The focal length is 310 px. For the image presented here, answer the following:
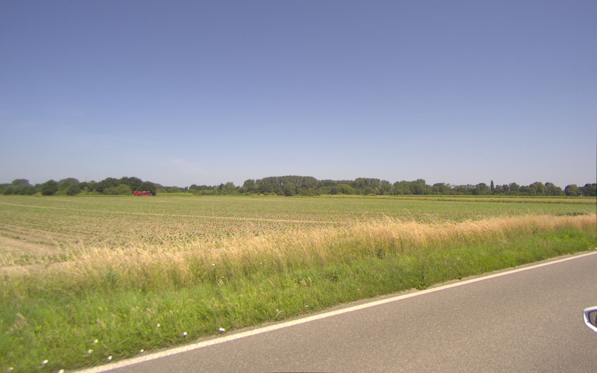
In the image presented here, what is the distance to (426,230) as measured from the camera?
8.60 m

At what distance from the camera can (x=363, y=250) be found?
718 centimetres

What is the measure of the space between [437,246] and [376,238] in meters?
1.94

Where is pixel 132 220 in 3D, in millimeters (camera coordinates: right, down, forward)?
(-15917, 2855, 28934)

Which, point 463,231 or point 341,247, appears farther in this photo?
point 463,231

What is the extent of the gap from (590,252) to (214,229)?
17.3 metres

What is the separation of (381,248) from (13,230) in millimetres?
24498

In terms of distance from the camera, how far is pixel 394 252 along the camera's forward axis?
752 centimetres

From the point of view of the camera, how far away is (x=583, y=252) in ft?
26.7

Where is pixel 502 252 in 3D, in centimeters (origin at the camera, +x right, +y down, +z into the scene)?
(458, 140, 695)

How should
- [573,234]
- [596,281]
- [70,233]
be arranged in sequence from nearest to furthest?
1. [596,281]
2. [573,234]
3. [70,233]

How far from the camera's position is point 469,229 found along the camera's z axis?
9.63 meters

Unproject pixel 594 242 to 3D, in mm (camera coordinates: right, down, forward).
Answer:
(9328, 1646, 9714)

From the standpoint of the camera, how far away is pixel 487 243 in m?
8.66

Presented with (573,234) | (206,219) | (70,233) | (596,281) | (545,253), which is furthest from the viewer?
(206,219)

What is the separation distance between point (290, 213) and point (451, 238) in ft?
96.6

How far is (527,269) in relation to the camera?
635cm

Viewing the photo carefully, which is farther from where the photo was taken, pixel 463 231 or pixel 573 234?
pixel 573 234

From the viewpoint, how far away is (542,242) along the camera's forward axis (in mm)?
8380

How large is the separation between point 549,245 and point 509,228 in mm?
2590

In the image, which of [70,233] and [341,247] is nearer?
[341,247]

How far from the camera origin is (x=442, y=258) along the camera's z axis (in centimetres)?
670

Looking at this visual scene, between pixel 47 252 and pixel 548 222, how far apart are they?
19290 mm
